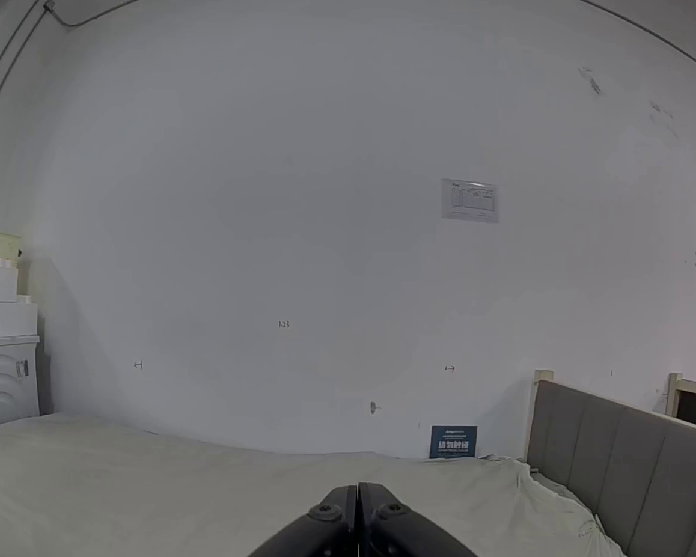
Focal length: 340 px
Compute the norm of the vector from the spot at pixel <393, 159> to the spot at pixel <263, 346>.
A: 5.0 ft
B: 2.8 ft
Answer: B
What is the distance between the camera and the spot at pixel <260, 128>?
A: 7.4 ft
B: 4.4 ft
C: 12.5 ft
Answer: B
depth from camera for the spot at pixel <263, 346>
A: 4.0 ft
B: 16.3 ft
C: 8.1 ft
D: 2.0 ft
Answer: A
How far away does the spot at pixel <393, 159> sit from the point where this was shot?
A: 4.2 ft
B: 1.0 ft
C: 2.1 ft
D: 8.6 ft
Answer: A
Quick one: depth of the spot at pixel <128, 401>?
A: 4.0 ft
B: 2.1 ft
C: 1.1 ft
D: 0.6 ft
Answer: A
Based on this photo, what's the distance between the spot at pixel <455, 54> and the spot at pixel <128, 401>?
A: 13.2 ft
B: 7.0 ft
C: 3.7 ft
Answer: B
